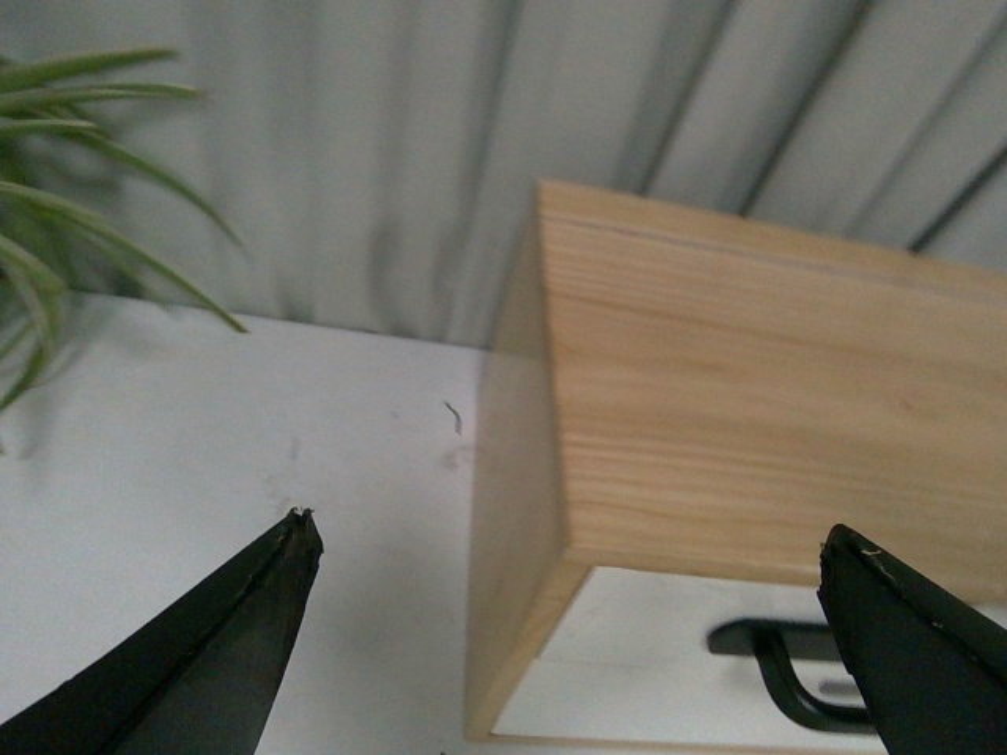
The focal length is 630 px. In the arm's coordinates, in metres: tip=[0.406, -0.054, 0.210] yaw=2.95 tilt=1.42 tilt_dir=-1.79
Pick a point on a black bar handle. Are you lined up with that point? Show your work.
Black bar handle: at (757, 637)
Going straight down, the gripper lands at: (459, 737)
Error right in the picture ~ 0.124 m
Error up in the picture ~ 0.065 m
Picture right, in the arm's axes = (cos(yaw), sin(yaw)) = (cos(2.95), sin(2.95)) = (-0.982, 0.190)
Picture up, in the arm's axes = (-sin(yaw), cos(yaw)) = (-0.190, -0.982)
Move = error right * picture right + error up * picture up = 0.124 * (-0.982, 0.190) + 0.065 * (-0.190, -0.982) = (-0.134, -0.040) m
Target = tip + move = (0.406, -0.054) + (-0.134, -0.040) = (0.272, -0.094) m
Length of the move = sqrt((-0.134)**2 + (-0.040)**2) = 0.140 m
Lined up (within 0.02 m)? 0.140 >= 0.02, so no
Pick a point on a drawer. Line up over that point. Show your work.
Drawer: at (715, 386)
Going straight down, the gripper lands at: (459, 737)
Error right in the picture ~ 0.105 m
Error up in the picture ~ 0.155 m
Picture right, in the arm's axes = (cos(yaw), sin(yaw)) = (cos(2.95), sin(2.95)) = (-0.982, 0.190)
Picture up, in the arm's axes = (-sin(yaw), cos(yaw)) = (-0.190, -0.982)
Move = error right * picture right + error up * picture up = 0.105 * (-0.982, 0.190) + 0.155 * (-0.190, -0.982) = (-0.133, -0.132) m
Target = tip + move = (0.406, -0.054) + (-0.133, -0.132) = (0.273, -0.186) m
Length of the move = sqrt((-0.133)**2 + (-0.132)**2) = 0.187 m
Lined up already (within 0.02 m)? 0.187 >= 0.02, so no
